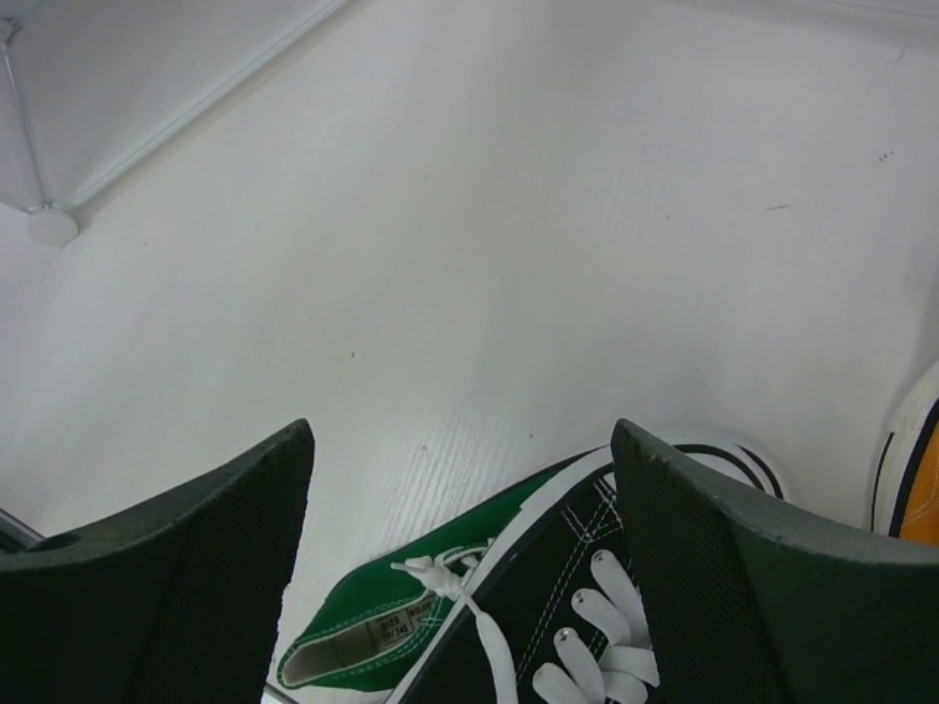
If the green shoe located at column 376, row 622 and the orange shoe located at column 904, row 512 got mixed up and traded places, where would the orange shoe located at column 904, row 512 sit relative to the green shoe located at column 376, row 622 afterward, right or left?

left

Suppose the image is a map with north at the top. Is the orange shoe located at column 904, row 512 north of the green shoe located at column 376, row 622?

yes

Splitting the image with a vertical line between the green shoe located at column 376, row 622 and the orange shoe located at column 904, row 512, is the green shoe located at column 376, row 622 in the right or left part?

left

